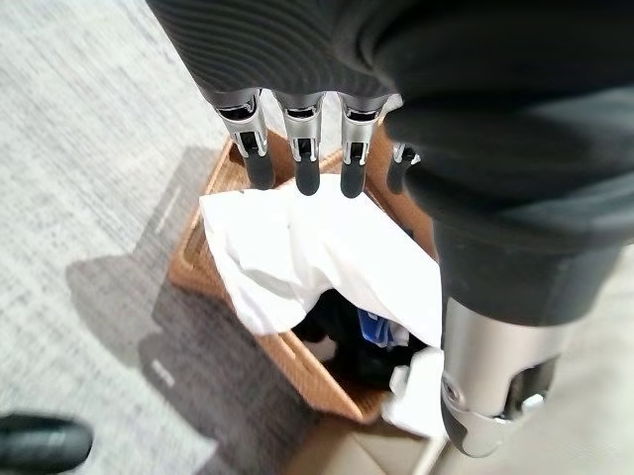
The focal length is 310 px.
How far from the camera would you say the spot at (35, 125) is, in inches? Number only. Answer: 17.2
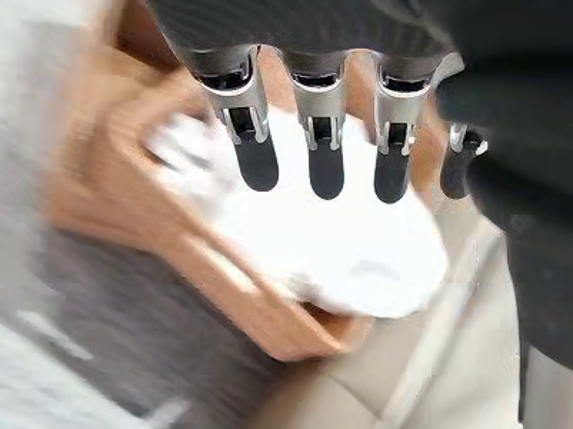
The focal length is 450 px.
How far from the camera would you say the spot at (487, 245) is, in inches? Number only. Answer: 21.9
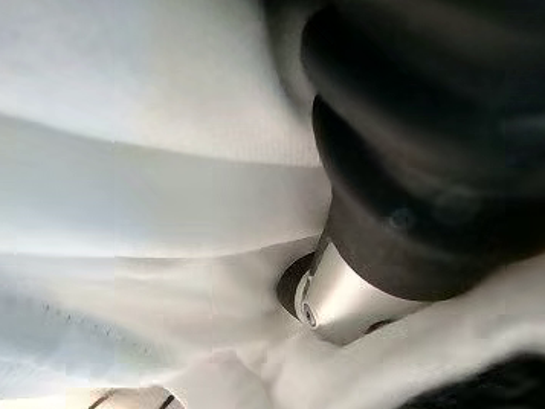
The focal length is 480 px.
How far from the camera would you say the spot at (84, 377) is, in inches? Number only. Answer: 3.9
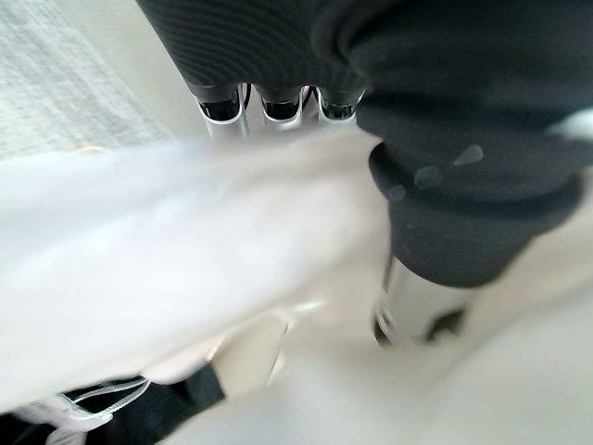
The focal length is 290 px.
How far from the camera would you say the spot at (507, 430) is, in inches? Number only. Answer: 3.2
